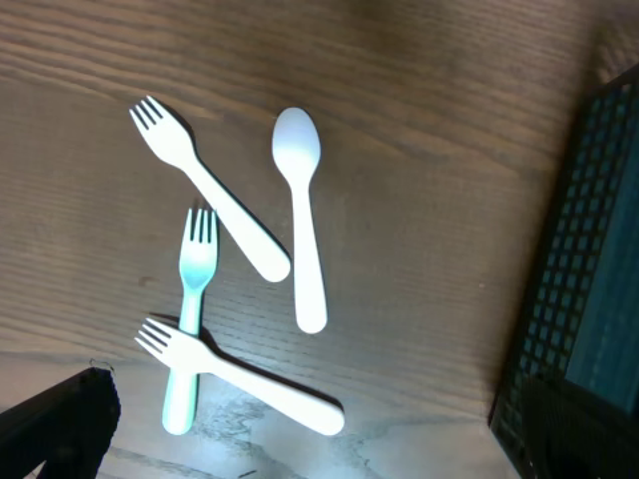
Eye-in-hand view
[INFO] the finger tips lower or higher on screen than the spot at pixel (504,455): Higher.
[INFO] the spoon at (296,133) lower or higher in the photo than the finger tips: Higher.
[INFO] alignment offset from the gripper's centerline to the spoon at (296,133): 1.1 centimetres left and 0.5 centimetres up.
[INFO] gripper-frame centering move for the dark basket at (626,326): 23.4 centimetres right and 12.6 centimetres down.
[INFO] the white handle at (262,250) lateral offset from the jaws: 3.5 centimetres left.
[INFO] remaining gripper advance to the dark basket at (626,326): 18.8 centimetres.
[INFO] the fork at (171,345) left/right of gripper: Left.
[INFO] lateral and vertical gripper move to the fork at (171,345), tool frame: 9.9 centimetres left and 12.7 centimetres down.
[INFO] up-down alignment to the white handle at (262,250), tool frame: 7.0 centimetres down.
